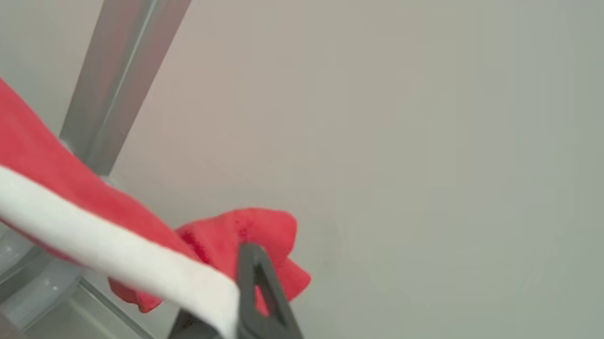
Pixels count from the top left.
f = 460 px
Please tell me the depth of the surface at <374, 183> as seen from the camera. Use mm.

405 mm

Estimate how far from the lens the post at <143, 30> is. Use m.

0.412 m

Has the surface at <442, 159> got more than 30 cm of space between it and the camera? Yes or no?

Yes

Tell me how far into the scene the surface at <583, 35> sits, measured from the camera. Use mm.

337 mm

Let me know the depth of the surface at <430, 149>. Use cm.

38.5 cm

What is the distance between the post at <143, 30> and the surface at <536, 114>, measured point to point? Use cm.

32.0 cm

